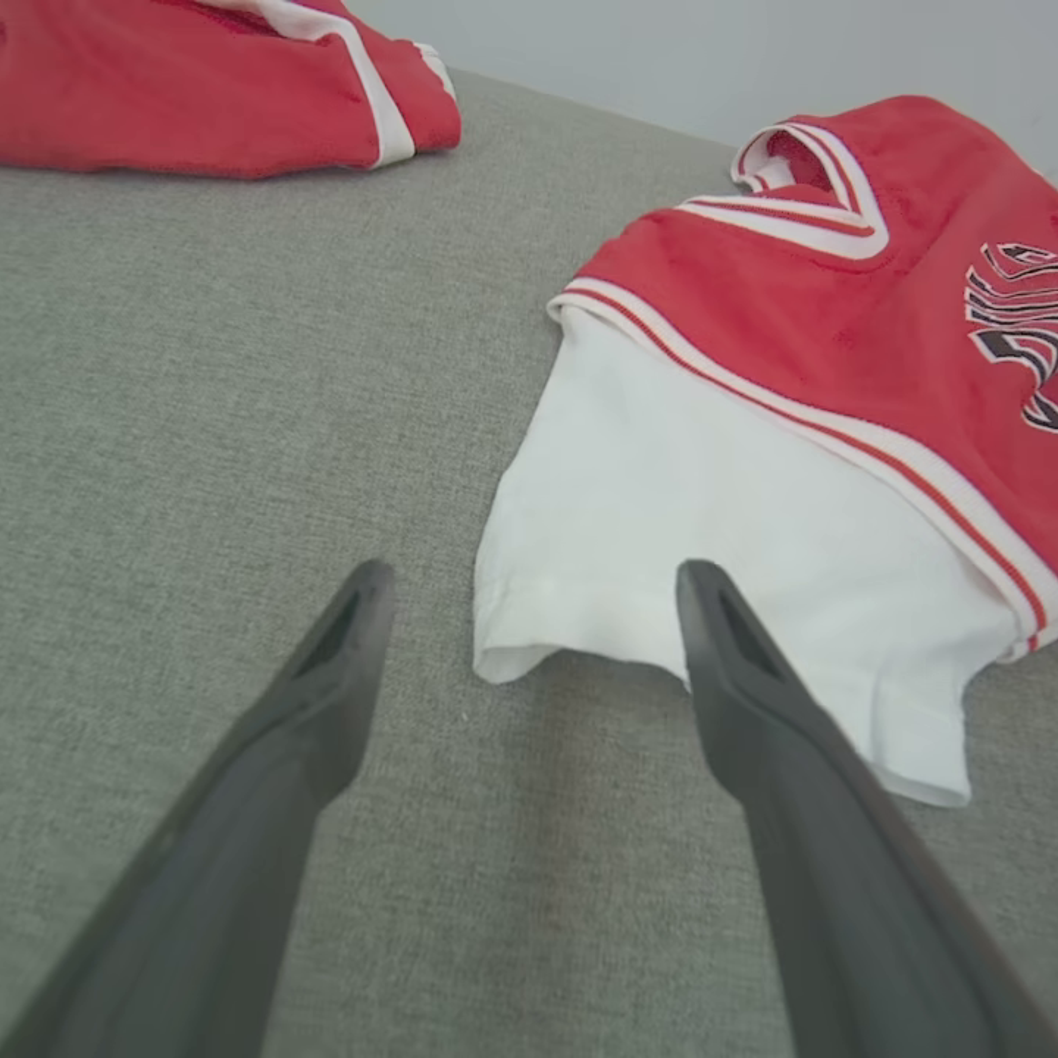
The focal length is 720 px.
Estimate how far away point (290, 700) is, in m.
0.079
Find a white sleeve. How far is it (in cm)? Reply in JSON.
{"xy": [761, 516], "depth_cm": 15.8}
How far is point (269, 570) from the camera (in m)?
0.149
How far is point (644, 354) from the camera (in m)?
0.186
